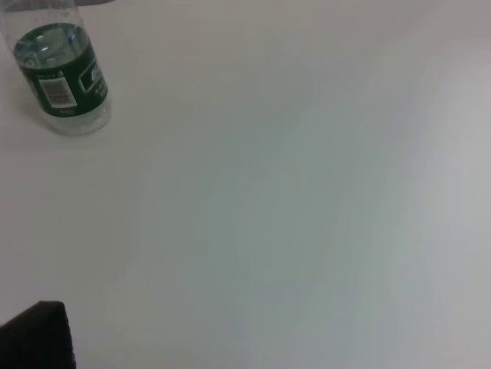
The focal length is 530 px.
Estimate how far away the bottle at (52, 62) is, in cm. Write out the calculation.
Actual size ~ 5.4 cm
Opposite edges: (24, 74), (92, 47)
Size in the image = sqrt((92 - 24)**2 + (74 - 47)**2) = 73 px
Distance from the camera = focal length * actual size / size in the image = 530 * 5.4 / 73 = 39.2 cm
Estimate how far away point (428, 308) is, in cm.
34.4
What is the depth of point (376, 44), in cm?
51.5
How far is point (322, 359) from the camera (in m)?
0.325
